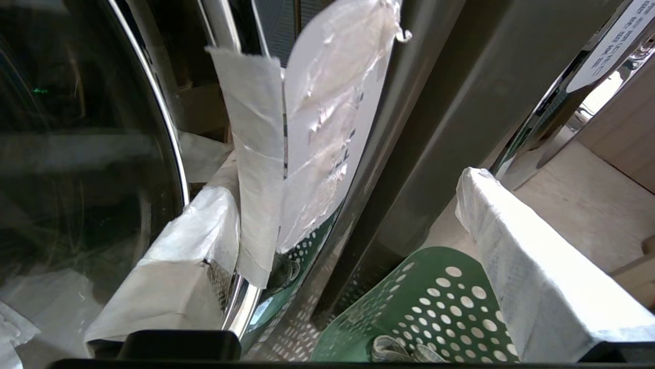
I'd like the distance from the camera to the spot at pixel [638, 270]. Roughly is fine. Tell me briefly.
730 millimetres from the camera.
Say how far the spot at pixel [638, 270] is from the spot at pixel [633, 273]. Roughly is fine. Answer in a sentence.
They're about 13 millimetres apart.
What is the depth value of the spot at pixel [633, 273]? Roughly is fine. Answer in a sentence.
I'd estimate 739 millimetres.
